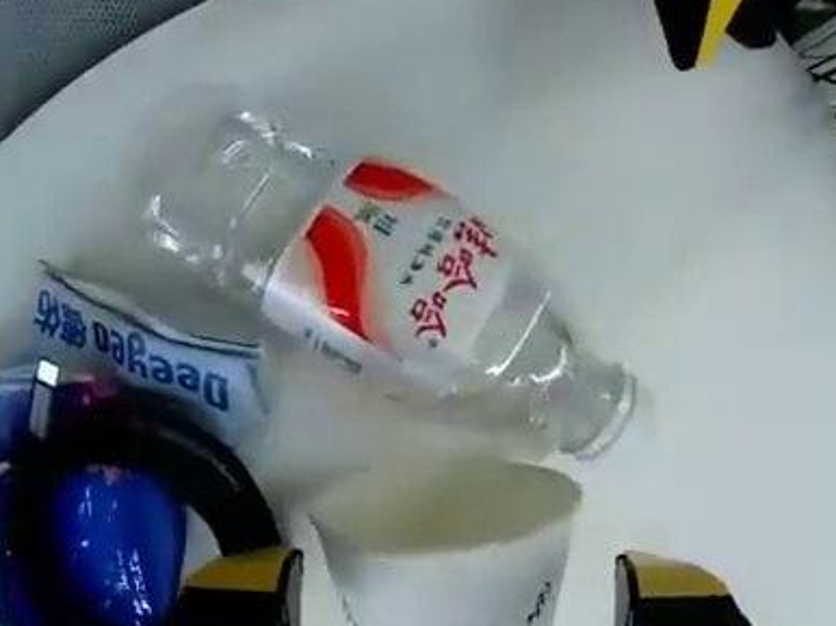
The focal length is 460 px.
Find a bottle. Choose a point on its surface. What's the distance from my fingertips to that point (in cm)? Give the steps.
Where the fingertips would meet: at (488, 545), depth ≈ 12.8 cm
Bottle: at (360, 261), depth ≈ 9.8 cm
Ahead = object depth − fingertip depth = 9.8 − 12.8 = -3.0 cm
Right of the fingertips ≈ -3.1 cm
Down from the fingertips ≈ -7.7 cm
Distance = √(ahead² + right² + down²) = √((-3.0)² + (-3.1)² + (-7.7)²) = 8.8 cm
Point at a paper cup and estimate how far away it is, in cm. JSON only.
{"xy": [442, 549], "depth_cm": 8.8}
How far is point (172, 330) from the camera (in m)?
0.115
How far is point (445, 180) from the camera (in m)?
0.162
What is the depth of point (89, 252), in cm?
12.9
